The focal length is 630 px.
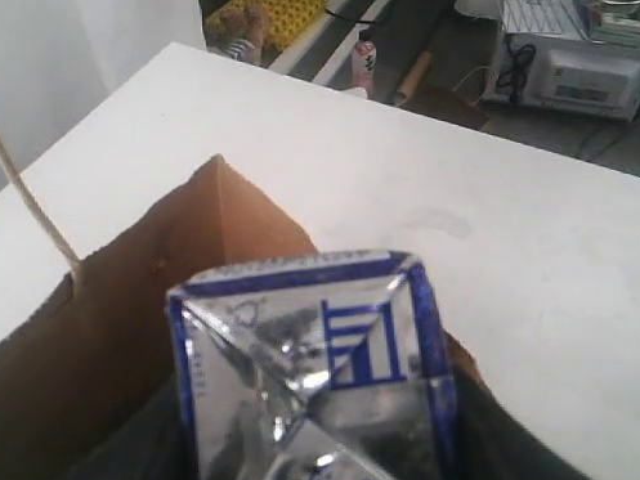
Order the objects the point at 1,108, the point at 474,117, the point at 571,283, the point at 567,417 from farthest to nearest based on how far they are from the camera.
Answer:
the point at 474,117 → the point at 1,108 → the point at 571,283 → the point at 567,417

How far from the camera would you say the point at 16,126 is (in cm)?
67.0

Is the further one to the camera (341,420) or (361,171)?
(361,171)

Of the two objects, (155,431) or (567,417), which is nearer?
(155,431)

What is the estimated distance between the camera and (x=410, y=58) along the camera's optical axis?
1986 mm

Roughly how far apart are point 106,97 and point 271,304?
75.3cm

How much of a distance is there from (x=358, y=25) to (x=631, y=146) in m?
0.907

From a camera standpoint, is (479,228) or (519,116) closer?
(479,228)

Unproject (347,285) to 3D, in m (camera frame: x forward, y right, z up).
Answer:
(0.095, 0.004, -0.007)

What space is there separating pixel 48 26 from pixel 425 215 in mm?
436

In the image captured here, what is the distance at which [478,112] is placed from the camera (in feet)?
5.671

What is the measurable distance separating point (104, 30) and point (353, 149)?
0.325 meters

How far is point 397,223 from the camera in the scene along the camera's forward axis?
23.73 inches

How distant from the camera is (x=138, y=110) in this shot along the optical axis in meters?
0.723

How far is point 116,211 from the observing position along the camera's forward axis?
610mm

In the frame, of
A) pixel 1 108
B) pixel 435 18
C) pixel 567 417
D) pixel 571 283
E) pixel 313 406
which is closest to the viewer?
pixel 313 406

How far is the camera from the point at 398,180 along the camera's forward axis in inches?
25.35

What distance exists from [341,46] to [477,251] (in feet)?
4.769

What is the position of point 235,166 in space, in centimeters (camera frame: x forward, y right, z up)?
(65.8, -8.9, 7.6)

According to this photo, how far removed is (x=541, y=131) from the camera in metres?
1.817

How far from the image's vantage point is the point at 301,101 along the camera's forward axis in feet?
2.412

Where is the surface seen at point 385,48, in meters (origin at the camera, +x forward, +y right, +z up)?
(2.027, 0.209, 0.612)
